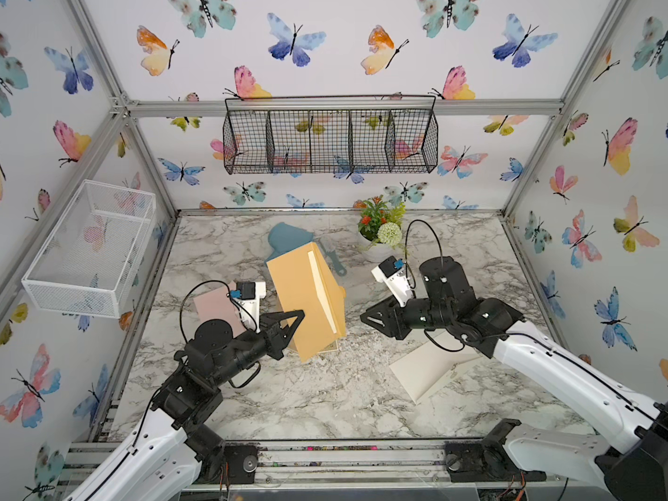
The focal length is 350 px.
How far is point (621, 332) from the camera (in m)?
0.793
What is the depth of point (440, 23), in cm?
82.3
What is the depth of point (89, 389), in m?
0.854
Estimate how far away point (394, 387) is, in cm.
86.2
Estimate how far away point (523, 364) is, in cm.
50.3
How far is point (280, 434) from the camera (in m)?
0.801
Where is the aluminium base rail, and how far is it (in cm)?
(295, 465), 76.7 cm
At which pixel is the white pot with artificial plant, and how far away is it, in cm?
(380, 234), 96.6 cm
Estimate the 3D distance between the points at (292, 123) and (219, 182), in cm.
36.5
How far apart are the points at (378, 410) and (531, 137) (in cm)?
88.0
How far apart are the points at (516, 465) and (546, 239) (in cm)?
68.6
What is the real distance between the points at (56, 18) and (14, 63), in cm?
18.7
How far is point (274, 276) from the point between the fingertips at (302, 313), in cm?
10.0
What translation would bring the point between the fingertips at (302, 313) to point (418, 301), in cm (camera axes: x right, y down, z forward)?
21.9, -3.2, -5.4
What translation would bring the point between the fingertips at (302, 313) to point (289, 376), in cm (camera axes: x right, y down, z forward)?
-4.3, 18.9, 17.4
